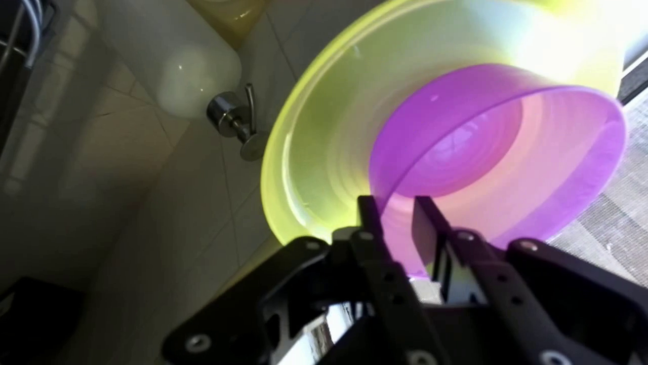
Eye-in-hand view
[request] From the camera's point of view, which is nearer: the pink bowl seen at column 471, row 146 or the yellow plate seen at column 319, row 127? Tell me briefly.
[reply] It looks like the yellow plate is nearer.
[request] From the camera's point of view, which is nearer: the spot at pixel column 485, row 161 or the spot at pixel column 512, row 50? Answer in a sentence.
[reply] It looks like the spot at pixel column 512, row 50 is nearer.
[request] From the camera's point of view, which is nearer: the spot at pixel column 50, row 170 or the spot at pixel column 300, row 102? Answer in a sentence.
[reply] It looks like the spot at pixel column 300, row 102 is nearer.
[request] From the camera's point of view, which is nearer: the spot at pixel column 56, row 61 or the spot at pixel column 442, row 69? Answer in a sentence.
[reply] It looks like the spot at pixel column 442, row 69 is nearer.
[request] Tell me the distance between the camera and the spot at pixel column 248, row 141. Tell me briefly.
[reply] 26.7 centimetres, roughly.
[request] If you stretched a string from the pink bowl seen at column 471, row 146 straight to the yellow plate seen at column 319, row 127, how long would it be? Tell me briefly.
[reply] Just about 8.7 centimetres.
